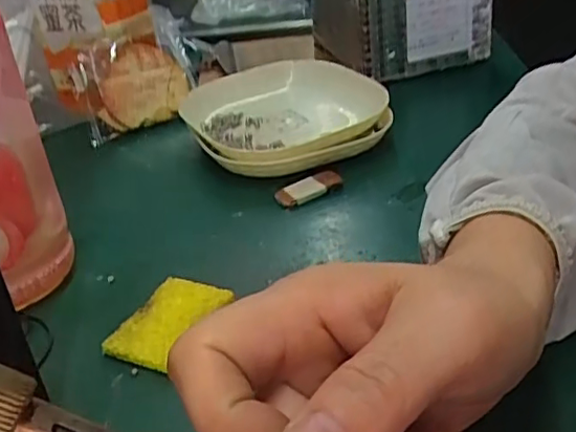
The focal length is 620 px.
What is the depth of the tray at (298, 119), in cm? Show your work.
Endpoints: (198, 143), (387, 89)
True span ≈ 15.1 cm
Span in the image = √((387 - 198)² + (143 - 89)²) = 197 px
Depth = focal length × true span / span in the image = 620 × 15.1 / 197 = 47.5 cm
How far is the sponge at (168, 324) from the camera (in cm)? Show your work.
Endpoints: (102, 350), (233, 292)
True span ≈ 6.9 cm
Span in the image = √((233 - 102)² + (350 - 292)²) = 143 px
Depth = focal length × true span / span in the image = 620 × 6.9 / 143 = 29.9 cm
